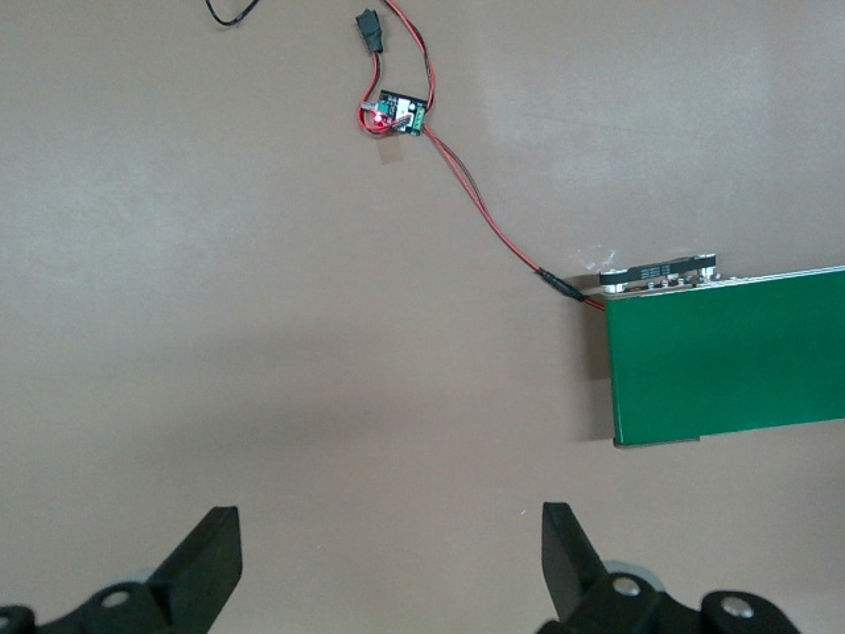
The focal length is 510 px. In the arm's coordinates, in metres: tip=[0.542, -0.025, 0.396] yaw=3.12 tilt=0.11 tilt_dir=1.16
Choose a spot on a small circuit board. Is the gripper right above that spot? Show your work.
Small circuit board: pixel (394, 106)
Spot straight below the gripper: (432, 308)
Offset right in the picture ~ -0.035 m
Offset up in the picture ~ 0.208 m
Picture right, in the arm's axes = (cos(yaw), sin(yaw)) = (cos(3.12), sin(3.12)) = (-1.000, 0.022)
Picture up, in the arm's axes = (-sin(yaw), cos(yaw)) = (-0.022, -1.000)
Move = offset right * picture right + offset up * picture up = -0.035 * (-1.000, 0.022) + 0.208 * (-0.022, -1.000) = (0.030, -0.209) m
Goal = tip + move = (0.542, -0.025) + (0.030, -0.209) = (0.572, -0.234) m
Distance to move = sqrt(0.030**2 + (-0.209)**2) = 0.211 m
Lined up (within 0.02 m)? 0.211 >= 0.02, so no
